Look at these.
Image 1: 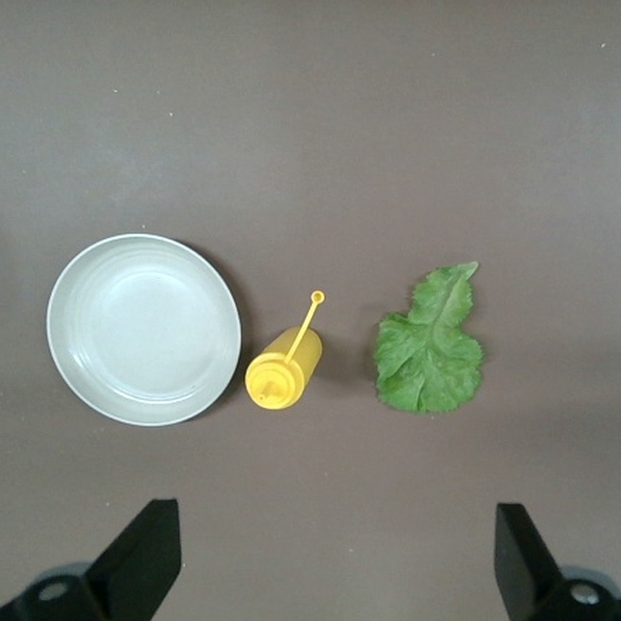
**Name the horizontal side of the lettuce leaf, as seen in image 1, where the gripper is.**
left

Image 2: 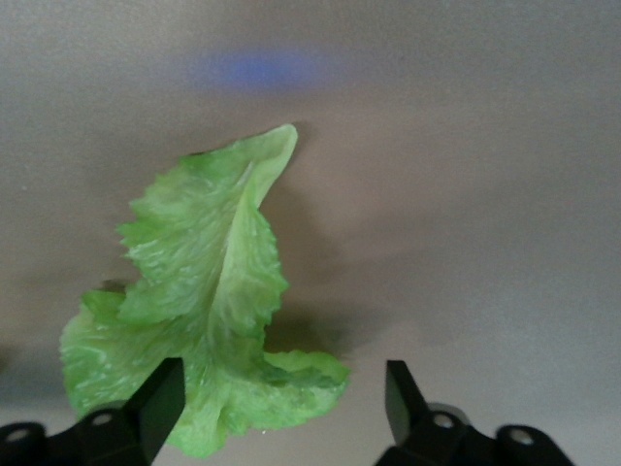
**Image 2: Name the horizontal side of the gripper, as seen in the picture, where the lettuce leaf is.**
left

